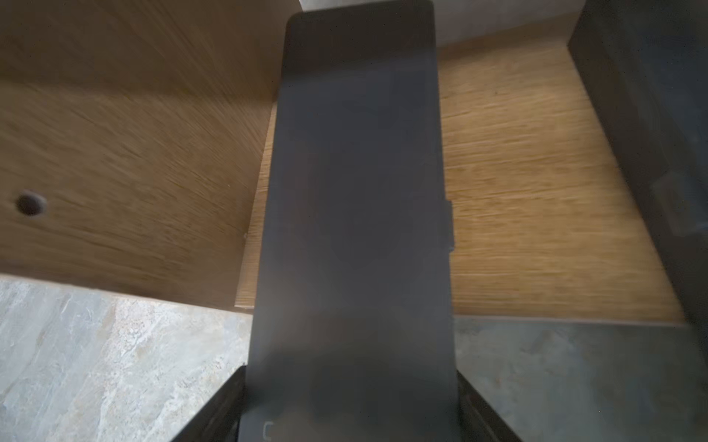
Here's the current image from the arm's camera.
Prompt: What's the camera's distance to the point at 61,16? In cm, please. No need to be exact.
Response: 8 cm

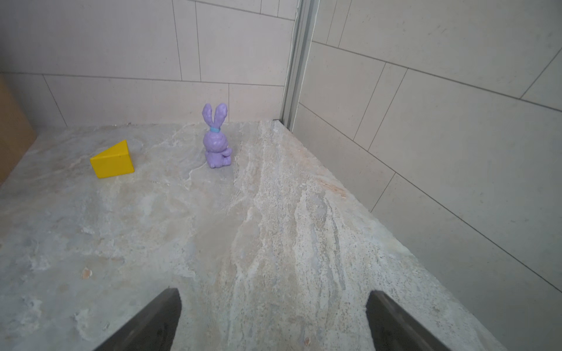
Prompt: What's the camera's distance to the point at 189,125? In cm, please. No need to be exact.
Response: 43 cm

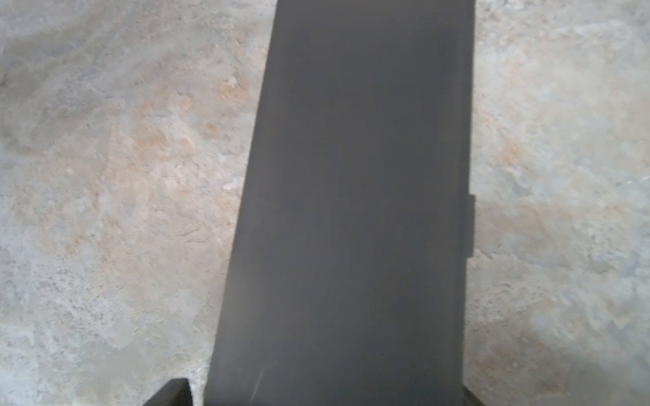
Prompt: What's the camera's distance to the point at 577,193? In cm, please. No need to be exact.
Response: 11 cm

